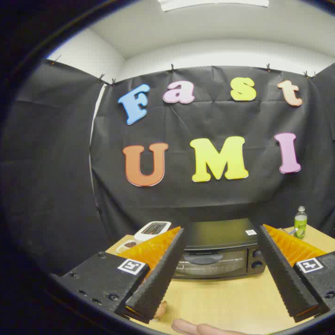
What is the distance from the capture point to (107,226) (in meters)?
0.996

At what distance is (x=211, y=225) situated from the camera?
52.6 cm

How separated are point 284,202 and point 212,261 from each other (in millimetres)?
709

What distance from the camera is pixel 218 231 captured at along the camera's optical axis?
446 millimetres

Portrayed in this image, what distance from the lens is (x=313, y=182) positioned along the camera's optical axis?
1.973 ft

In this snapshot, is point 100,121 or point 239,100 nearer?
point 239,100

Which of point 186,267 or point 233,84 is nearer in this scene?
point 186,267

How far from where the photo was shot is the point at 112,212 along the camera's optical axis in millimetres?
1001

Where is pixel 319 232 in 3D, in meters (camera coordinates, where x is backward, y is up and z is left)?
(-0.360, -0.384, -0.678)

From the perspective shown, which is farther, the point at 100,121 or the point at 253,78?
the point at 100,121

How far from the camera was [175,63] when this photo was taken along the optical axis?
3.405 ft

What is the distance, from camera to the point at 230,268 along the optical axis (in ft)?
1.064

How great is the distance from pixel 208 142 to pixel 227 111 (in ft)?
0.916

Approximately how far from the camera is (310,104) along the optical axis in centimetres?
61.3

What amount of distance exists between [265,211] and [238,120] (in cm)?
69.0

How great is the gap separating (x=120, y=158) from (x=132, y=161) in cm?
10.9

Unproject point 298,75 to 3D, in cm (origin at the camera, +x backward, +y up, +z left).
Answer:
(-66.3, 97.2, -100.1)
